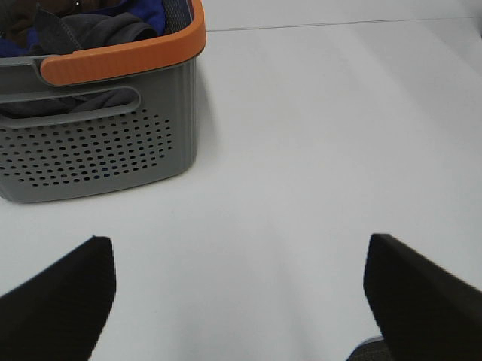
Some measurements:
The grey perforated basket at [74, 154] is on the left or the right of the end effector? Left.
Report the distance the grey perforated basket at [74, 154] lies ahead of the fingertips along the gripper's heading. Answer in mm. 250 millimeters.
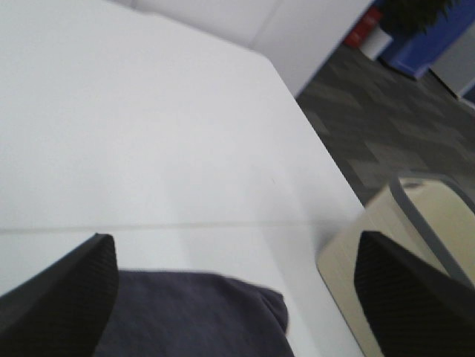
The grey towel at [167, 314] is on the left or the right of the end effector? Left.
Report the distance the grey towel at [167, 314] lies ahead of the fingertips along the gripper's heading. Answer in mm. 251 millimeters.
